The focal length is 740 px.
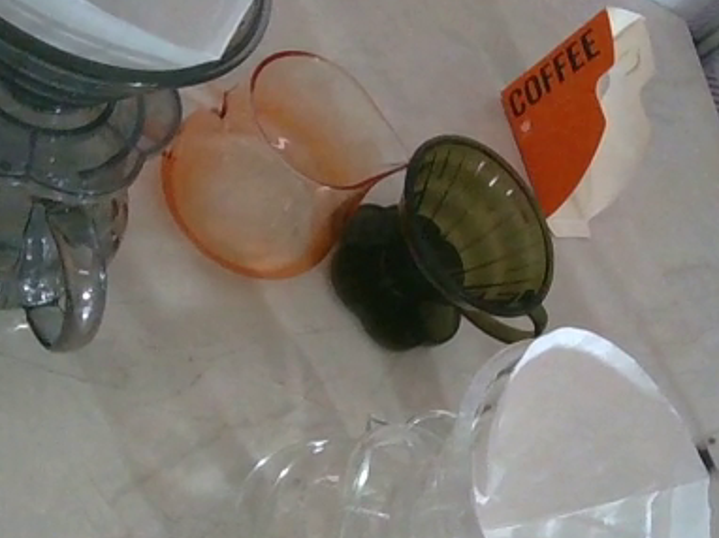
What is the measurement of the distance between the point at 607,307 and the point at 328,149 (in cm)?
28.4

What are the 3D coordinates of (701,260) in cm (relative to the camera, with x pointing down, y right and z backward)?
(-0.8, 32.3, -68.5)

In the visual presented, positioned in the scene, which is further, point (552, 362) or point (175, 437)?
point (175, 437)

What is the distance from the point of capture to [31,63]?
20.0 cm

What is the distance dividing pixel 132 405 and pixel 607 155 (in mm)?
370

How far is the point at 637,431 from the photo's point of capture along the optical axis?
0.827 ft

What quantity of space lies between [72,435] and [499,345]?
0.903 ft

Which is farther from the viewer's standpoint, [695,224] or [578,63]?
[695,224]

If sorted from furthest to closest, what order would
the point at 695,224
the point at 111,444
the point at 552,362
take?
the point at 695,224 > the point at 111,444 > the point at 552,362

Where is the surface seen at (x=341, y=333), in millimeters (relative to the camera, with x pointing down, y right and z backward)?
(37, -10, -418)

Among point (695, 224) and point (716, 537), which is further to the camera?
point (695, 224)

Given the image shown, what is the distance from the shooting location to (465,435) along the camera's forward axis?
217mm

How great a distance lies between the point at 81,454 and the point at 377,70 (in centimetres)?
33.2

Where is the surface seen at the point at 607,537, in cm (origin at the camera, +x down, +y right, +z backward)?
(9.3, 8.6, -24.8)

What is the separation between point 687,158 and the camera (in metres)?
0.752

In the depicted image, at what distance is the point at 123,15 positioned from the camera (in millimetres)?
240

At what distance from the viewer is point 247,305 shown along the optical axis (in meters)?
0.391

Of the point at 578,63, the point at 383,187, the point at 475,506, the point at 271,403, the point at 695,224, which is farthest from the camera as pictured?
the point at 695,224

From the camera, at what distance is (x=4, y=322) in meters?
0.320

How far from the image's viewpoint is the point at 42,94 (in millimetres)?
237

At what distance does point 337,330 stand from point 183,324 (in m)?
0.090

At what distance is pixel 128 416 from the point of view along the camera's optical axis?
1.093 ft

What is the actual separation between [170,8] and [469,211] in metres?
0.248
